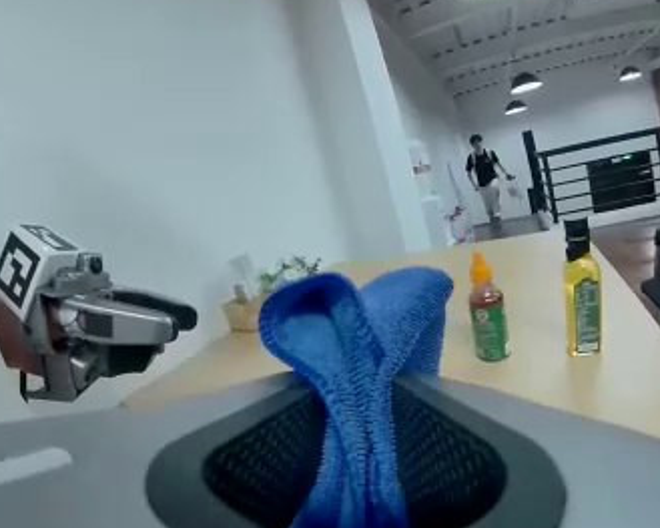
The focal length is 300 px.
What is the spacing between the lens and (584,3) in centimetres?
203.7

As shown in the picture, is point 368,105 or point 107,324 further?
point 368,105

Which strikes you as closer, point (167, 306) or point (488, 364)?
point (167, 306)

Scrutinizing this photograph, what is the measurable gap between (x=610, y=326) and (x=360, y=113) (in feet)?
4.527

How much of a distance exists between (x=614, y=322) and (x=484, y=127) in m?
5.418

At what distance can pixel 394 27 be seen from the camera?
8.839 ft

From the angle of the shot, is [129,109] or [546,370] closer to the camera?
[546,370]

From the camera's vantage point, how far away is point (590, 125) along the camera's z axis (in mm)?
3800

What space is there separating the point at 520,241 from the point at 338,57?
1258 millimetres

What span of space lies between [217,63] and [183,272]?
752 mm

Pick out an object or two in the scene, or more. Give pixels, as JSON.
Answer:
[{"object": "blue cloth", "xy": [352, 370]}]

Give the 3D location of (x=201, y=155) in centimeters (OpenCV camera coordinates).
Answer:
(-41.3, -33.3, 89.0)

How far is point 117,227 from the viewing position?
0.675 meters

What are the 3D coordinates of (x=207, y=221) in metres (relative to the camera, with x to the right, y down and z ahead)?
(-0.377, -0.123, 0.898)

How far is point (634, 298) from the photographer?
39.4cm

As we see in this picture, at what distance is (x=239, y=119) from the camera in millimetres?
1021

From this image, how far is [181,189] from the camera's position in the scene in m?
0.829

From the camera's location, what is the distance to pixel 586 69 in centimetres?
350.3
